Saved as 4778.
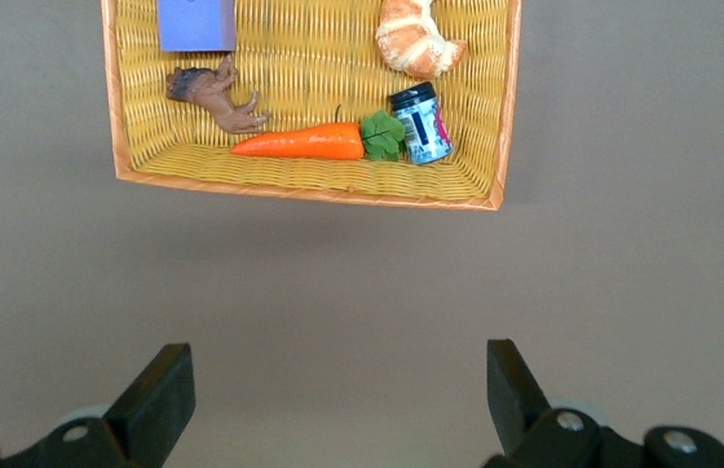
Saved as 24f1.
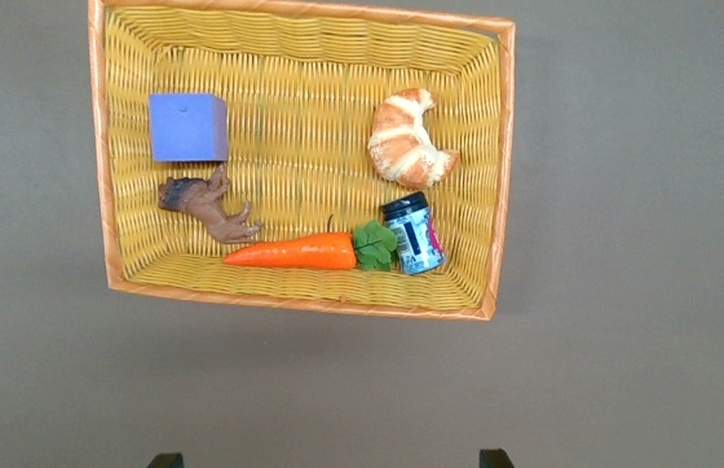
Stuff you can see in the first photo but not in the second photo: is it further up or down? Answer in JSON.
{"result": "down"}

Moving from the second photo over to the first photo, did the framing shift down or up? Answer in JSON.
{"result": "down"}

